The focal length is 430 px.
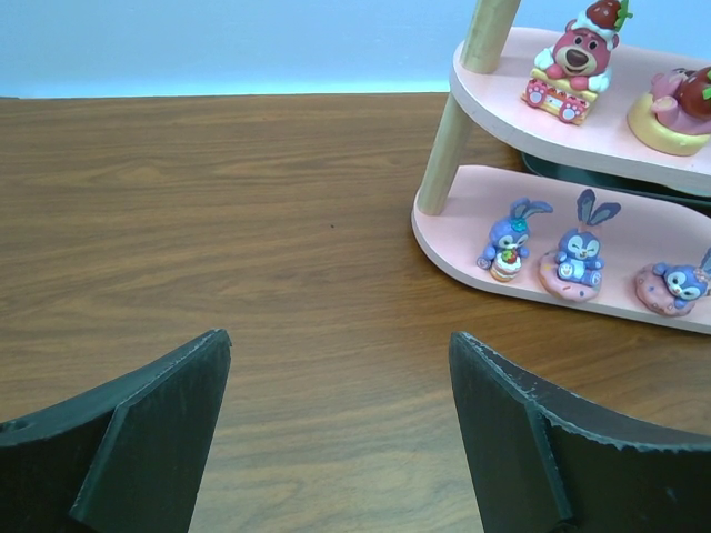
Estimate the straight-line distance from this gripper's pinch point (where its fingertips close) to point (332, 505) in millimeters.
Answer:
230

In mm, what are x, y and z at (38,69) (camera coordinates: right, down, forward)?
(-419, -259, 553)

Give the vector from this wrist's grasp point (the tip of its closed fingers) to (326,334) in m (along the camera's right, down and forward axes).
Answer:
(-0.026, 0.036, 0.256)

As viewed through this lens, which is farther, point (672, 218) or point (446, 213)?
point (672, 218)

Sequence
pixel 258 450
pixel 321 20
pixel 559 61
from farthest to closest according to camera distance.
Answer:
pixel 321 20
pixel 258 450
pixel 559 61

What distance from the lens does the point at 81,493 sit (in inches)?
2.71

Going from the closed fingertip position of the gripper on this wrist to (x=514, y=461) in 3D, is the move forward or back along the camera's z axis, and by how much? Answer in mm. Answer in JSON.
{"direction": "back", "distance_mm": 62}

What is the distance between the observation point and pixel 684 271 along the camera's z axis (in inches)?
15.86

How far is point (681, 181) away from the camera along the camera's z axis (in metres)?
0.298

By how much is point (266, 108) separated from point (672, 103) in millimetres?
480

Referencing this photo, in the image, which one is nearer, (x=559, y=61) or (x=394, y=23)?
(x=559, y=61)

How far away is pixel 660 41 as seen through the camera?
2.359 feet

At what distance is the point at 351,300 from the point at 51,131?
435 mm

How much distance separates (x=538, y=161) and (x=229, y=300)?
0.431 m

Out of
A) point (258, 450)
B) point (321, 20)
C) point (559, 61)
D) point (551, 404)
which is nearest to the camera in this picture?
point (551, 404)

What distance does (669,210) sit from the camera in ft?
1.703

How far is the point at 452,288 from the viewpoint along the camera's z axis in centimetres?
45.2

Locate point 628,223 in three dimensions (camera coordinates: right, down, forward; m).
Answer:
(0.307, -0.054, 0.496)

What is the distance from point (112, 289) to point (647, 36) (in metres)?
0.867

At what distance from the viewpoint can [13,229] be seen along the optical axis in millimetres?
436

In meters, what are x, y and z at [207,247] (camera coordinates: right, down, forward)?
(-0.162, -0.024, 0.449)

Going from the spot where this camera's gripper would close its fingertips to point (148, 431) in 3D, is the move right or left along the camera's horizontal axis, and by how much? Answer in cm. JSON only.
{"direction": "left", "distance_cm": 3.7}

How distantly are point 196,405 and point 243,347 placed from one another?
0.280 meters

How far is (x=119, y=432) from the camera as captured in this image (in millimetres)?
79

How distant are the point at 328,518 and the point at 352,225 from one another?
11.38 inches

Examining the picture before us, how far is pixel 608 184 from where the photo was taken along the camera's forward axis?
55.8cm

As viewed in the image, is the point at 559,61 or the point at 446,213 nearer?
the point at 559,61
